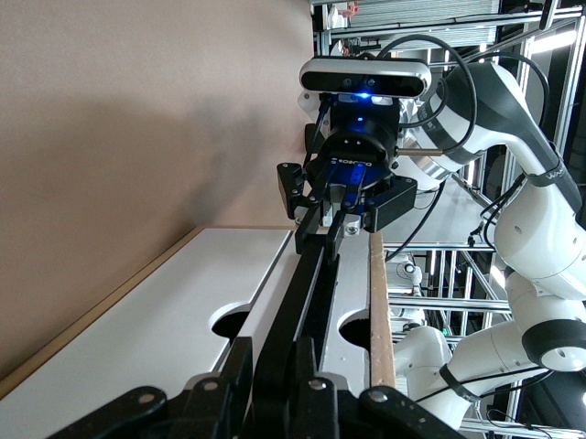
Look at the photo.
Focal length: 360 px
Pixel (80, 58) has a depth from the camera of 23.9cm.
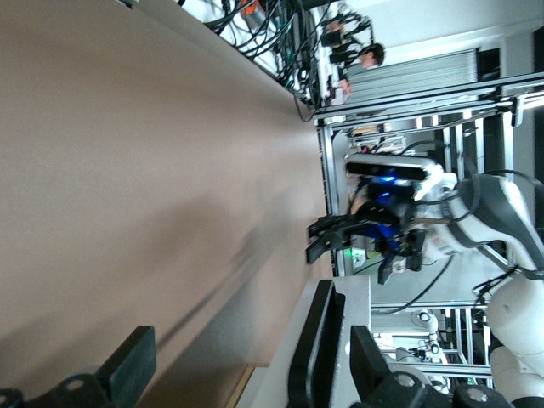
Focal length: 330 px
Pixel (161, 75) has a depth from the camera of 33.9cm.
